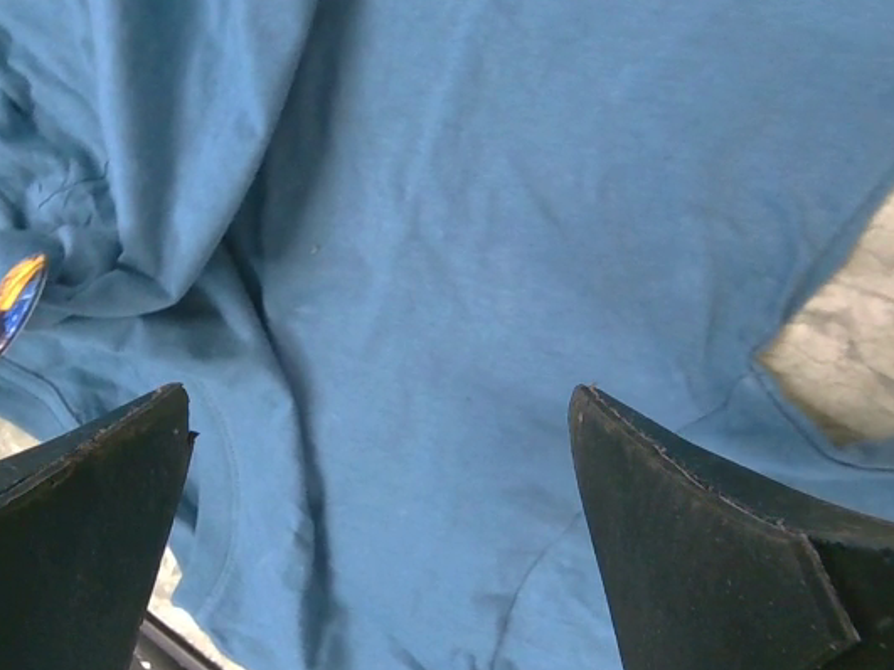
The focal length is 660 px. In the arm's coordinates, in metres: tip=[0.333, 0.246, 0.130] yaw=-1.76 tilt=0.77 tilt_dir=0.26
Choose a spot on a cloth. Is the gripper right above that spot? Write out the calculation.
Cloth: pixel (383, 186)
Going straight down, the gripper lands at: (507, 317)
Gap right in the image: about -0.050 m
Gap up in the image: about 0.048 m
Image right, in the arm's axes = (cos(yaw), sin(yaw)) = (cos(-1.76), sin(-1.76)) = (-0.188, -0.982)
Image up, in the arm's axes = (-sin(yaw), cos(yaw)) = (0.982, -0.188)
Move = gap right * image right + gap up * image up = -0.050 * (-0.188, -0.982) + 0.048 * (0.982, -0.188) = (0.057, 0.040) m
Target = tip + move = (0.333, 0.246) + (0.057, 0.040) = (0.390, 0.286) m
Length of the move = sqrt(0.057^2 + 0.040^2) = 0.070 m
Lined up (within 0.02 m)? 0.070 >= 0.02, so no
